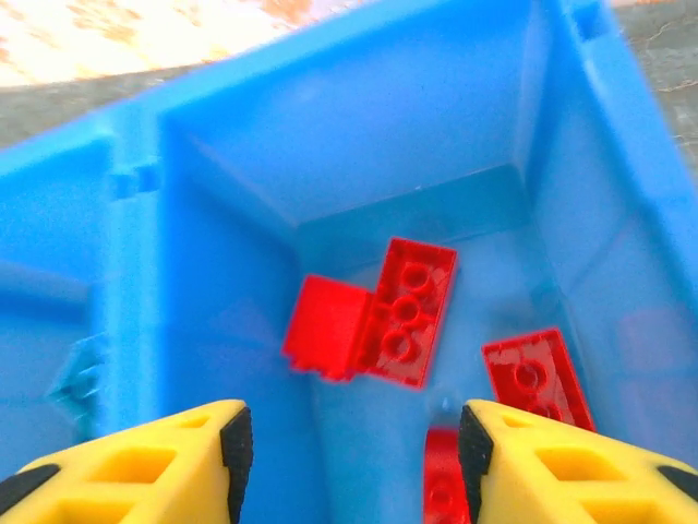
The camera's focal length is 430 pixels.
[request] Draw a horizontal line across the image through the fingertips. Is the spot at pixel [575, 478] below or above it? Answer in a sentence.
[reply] The spot at pixel [575, 478] appears below the fingertips in the image.
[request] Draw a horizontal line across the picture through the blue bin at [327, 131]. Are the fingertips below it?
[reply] Yes.
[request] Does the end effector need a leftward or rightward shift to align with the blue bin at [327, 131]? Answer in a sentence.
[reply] To line up with the blue bin at [327, 131], the gripper must shift left.
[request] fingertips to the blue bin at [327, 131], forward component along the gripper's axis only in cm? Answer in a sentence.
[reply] The approach depth from the fingertips to the blue bin at [327, 131] is about 10.9 cm.
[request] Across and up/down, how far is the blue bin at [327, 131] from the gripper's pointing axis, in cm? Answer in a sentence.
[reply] The in-plane displacement from the gripper axis to the blue bin at [327, 131] amounts to 1.1 cm to the left and 4.3 cm up.
